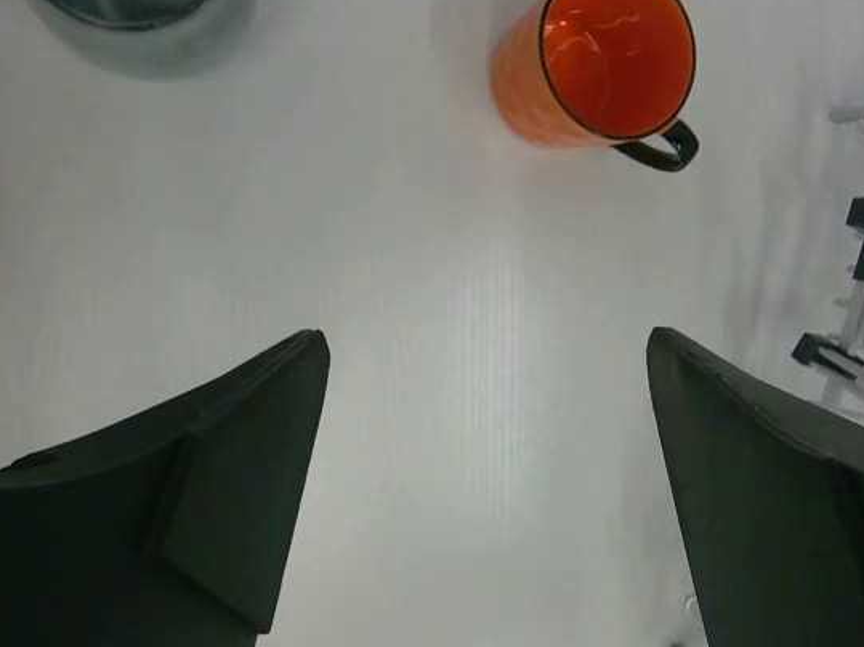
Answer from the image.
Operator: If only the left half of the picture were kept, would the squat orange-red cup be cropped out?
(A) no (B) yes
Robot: B
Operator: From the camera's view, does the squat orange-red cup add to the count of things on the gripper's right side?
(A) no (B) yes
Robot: B
